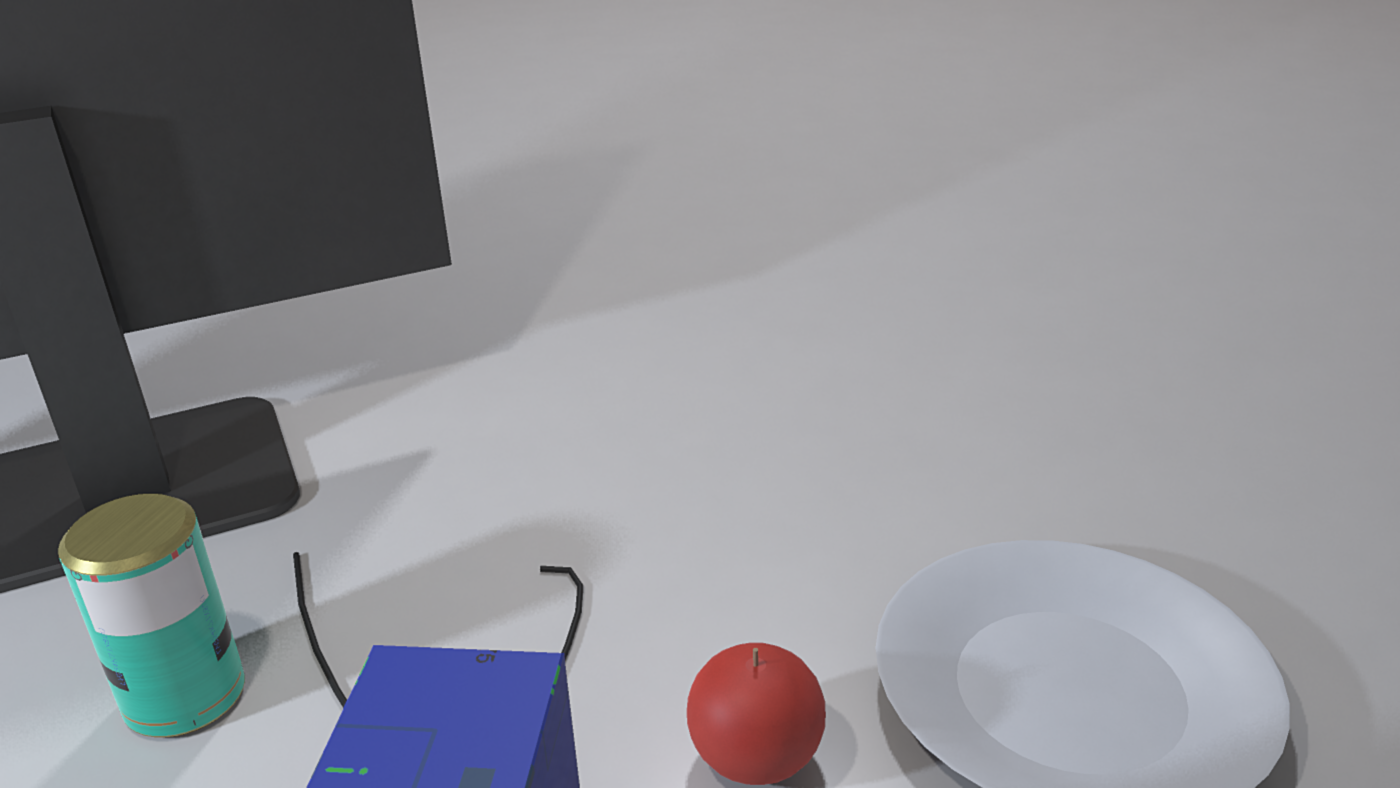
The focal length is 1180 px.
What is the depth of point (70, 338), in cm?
75.2
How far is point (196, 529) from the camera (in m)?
0.615
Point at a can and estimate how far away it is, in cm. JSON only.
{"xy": [154, 613], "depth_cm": 59.9}
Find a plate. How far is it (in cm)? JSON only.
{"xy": [1079, 672], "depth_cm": 66.0}
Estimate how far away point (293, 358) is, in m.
1.012
